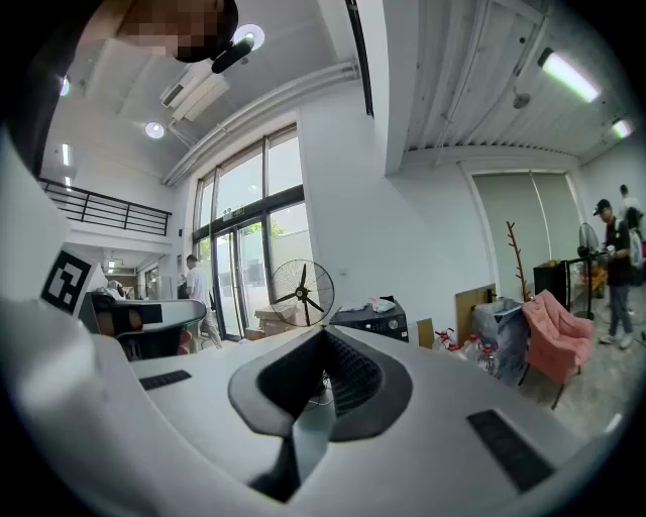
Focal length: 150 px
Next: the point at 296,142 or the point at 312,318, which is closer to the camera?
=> The point at 312,318 sits closer.
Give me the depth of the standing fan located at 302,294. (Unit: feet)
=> About 5.7 ft from the camera.
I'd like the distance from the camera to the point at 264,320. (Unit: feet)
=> I'd say 6.7 ft.
